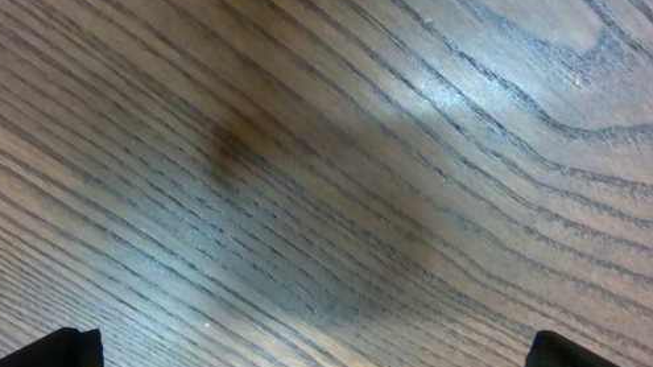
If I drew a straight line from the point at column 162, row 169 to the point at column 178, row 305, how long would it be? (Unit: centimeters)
5.0 cm
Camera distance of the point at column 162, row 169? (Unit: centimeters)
Somewhere near 13.1 cm.
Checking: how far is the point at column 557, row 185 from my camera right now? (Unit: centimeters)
I'd say 13.3 cm.
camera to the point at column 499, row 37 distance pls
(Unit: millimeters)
It's 120 mm away.
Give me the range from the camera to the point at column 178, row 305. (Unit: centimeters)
14.6 cm from the camera.
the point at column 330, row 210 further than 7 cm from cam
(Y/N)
Y.
